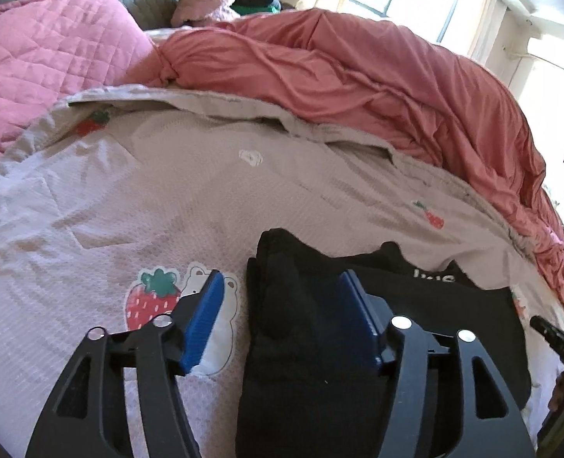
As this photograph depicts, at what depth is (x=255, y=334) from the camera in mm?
147

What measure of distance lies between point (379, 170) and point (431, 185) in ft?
0.518

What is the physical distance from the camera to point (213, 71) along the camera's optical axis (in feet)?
1.283

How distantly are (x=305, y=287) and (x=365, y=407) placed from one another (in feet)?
0.331

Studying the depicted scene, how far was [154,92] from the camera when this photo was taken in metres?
0.277

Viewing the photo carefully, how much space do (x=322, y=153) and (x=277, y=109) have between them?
0.110 metres

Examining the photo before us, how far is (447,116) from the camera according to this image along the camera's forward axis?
435 millimetres

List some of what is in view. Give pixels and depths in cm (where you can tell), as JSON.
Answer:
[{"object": "bed", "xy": [134, 203], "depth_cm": 20.3}, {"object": "light sheet", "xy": [165, 203], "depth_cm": 21.6}, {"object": "pink quilt", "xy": [48, 67]}, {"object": "black garment", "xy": [304, 343], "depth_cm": 14.4}]

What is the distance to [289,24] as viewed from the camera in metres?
0.409

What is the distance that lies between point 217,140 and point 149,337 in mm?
299

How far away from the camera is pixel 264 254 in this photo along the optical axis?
18.7 centimetres

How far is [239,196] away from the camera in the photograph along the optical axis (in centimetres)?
25.5

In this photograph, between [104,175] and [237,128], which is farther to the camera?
[237,128]

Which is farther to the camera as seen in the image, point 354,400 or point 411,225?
point 411,225

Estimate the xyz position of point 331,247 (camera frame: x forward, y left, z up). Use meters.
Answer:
(0.247, -0.052, -0.020)

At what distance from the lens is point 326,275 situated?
19.4 centimetres

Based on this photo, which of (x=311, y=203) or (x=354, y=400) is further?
(x=311, y=203)

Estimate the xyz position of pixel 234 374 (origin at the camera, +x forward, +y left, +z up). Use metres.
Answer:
(0.141, 0.033, -0.101)
